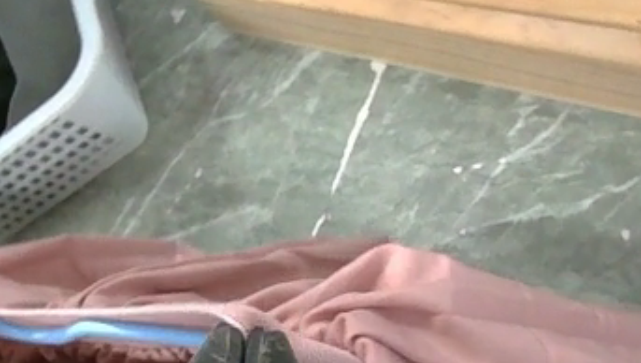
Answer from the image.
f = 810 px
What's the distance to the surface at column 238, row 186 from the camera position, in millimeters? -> Around 504 mm.
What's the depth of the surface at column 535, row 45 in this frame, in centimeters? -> Around 39.2 cm.
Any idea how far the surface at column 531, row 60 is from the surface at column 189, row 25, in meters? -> Around 0.268 m.
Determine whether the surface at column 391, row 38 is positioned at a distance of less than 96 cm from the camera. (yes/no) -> Yes.
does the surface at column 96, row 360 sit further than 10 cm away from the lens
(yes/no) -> Yes.
